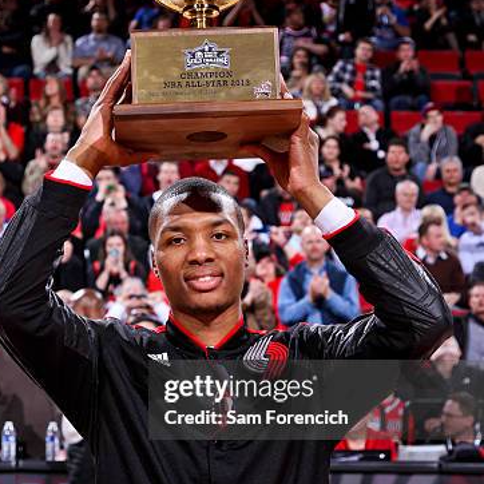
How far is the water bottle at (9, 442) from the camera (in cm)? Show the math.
Edge pixels: (9, 420), (9, 463)
Real size ≈ 20.2 cm
Size in the image = 463 - 420 = 43 px
Focal length ≈ 1260 px
Depth = focal length × real size / size in the image = 1260 × 20.2 / 43 = 591.9 cm
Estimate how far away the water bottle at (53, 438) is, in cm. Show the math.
Edge pixels: (52, 420), (52, 462)
Real size ≈ 19.6 cm
Size in the image = 462 - 420 = 42 px
Depth = focal length × real size / size in the image = 1260 × 19.6 / 42 = 588.0 cm
